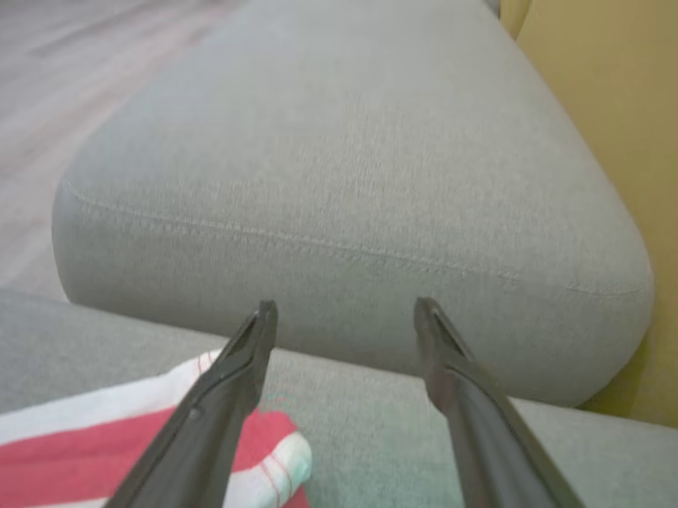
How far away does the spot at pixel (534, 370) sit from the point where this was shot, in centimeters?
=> 28.9
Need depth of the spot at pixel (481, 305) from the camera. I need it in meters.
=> 0.271
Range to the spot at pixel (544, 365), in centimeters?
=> 28.6
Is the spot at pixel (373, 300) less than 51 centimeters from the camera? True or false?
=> True
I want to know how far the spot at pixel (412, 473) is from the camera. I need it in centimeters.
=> 13.4
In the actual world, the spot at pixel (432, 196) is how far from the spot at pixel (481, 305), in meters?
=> 0.096
